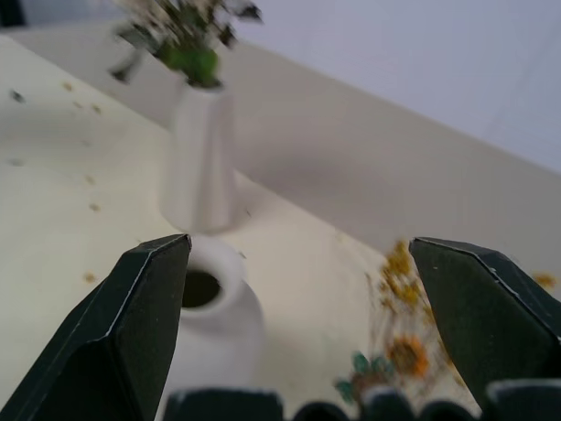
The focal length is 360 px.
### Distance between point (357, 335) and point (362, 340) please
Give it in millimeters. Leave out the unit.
7

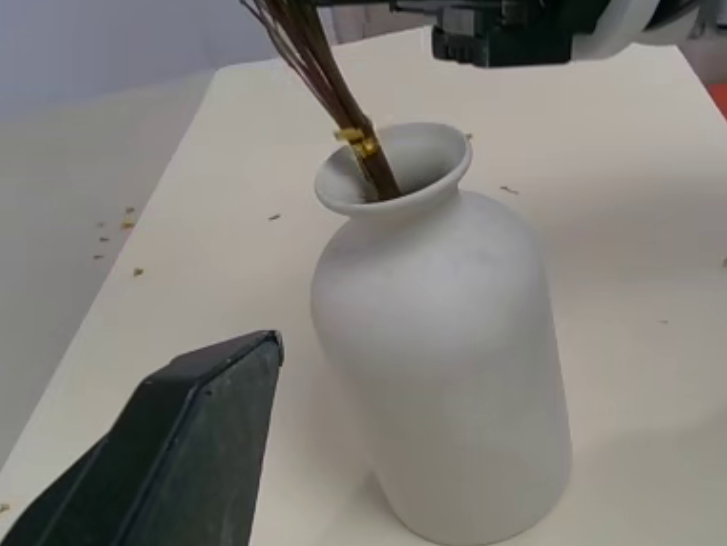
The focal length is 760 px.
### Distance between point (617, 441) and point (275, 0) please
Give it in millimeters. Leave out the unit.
203

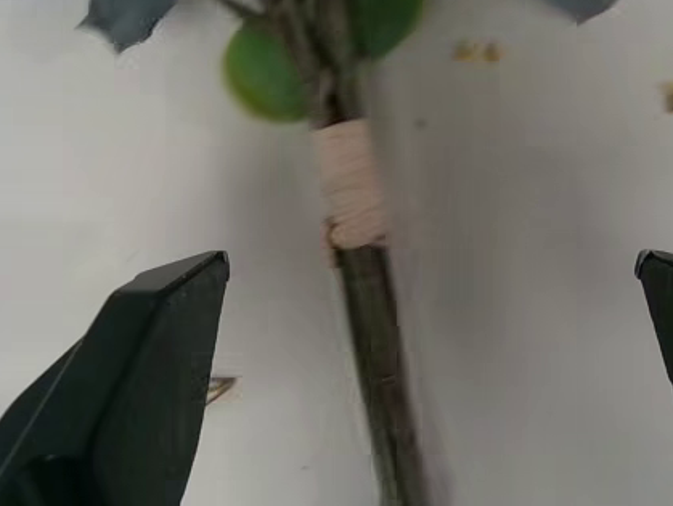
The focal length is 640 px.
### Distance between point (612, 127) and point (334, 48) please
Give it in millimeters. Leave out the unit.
70

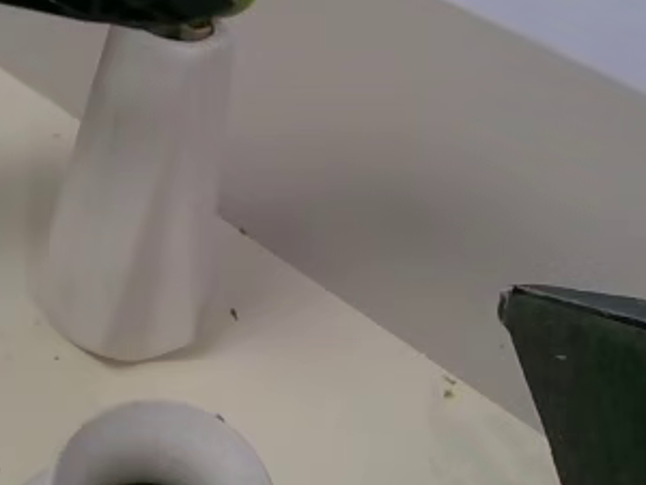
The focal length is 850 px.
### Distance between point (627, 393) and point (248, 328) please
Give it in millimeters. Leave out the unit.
336

